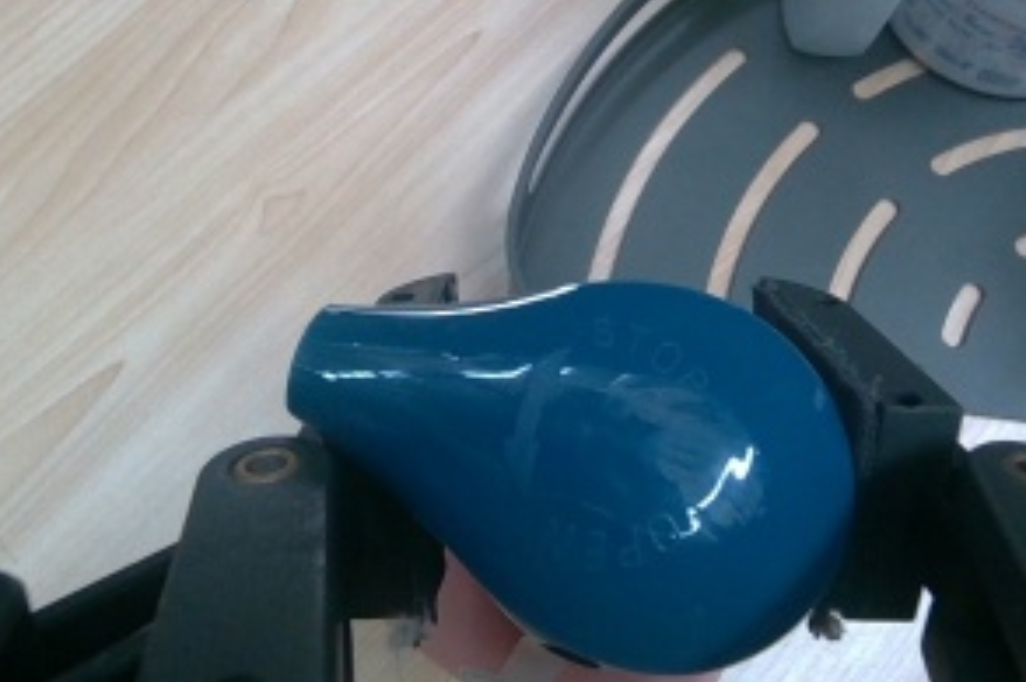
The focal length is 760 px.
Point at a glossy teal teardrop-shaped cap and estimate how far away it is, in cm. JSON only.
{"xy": [593, 424], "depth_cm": 7.3}
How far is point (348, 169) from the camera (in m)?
0.275
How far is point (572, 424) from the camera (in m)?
0.074
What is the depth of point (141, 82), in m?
0.286
